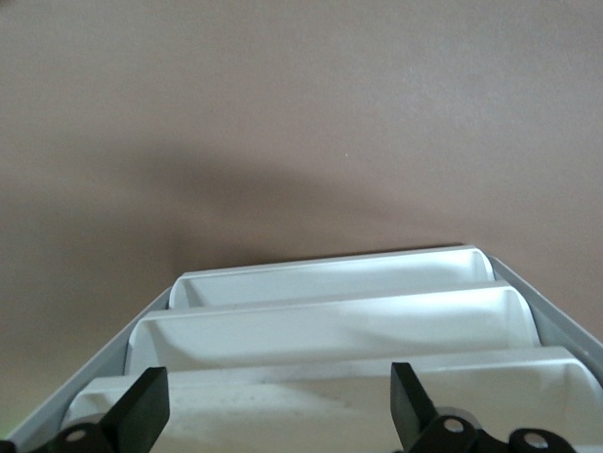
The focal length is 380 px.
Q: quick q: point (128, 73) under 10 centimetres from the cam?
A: no
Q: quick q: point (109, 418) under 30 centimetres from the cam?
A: yes
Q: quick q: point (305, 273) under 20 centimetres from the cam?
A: no
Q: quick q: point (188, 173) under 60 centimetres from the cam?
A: yes
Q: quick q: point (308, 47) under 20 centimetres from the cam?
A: no
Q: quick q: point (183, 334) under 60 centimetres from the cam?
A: yes
